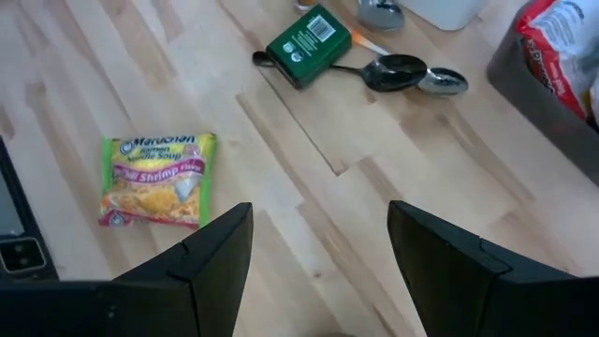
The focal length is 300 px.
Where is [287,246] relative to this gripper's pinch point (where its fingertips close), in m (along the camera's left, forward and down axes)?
(0.022, 0.227, 0.069)

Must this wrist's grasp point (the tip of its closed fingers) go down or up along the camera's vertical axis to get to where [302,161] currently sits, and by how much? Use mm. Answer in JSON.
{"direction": "up", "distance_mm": 25}

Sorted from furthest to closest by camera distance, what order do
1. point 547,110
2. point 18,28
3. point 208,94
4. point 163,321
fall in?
1. point 18,28
2. point 208,94
3. point 547,110
4. point 163,321

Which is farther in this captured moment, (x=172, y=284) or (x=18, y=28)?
(x=18, y=28)

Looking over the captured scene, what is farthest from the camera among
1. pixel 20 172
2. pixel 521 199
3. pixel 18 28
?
pixel 18 28

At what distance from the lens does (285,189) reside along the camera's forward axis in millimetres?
347

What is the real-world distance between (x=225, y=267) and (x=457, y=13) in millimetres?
364

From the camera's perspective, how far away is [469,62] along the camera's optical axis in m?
0.329

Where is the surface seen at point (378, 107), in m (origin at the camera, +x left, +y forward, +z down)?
(-0.090, 0.341, -0.067)

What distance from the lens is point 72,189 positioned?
0.403 metres

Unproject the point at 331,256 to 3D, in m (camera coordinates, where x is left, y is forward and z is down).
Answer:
(-0.036, 0.325, 0.096)

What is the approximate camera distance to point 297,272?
0.330 m

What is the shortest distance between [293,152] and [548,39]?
9.81 inches

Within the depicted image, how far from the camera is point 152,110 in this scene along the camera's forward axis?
399 millimetres

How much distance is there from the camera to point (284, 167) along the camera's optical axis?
0.351 meters

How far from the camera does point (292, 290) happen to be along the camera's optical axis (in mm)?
327

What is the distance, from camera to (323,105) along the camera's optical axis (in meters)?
0.354

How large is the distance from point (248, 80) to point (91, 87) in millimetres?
235

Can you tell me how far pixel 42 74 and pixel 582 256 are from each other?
70.1 centimetres

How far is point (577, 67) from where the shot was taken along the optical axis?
0.831ft

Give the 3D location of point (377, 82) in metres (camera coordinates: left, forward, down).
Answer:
(-0.086, 0.330, -0.091)

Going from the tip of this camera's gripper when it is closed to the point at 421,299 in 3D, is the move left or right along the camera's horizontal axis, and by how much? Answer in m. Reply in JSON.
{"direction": "right", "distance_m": 0.027}

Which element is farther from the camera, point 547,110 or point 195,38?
point 195,38

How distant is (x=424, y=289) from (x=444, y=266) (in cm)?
1.4

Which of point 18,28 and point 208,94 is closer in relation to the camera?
point 208,94

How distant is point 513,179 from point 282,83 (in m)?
0.269

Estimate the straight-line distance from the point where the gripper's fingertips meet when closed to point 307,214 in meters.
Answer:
0.231
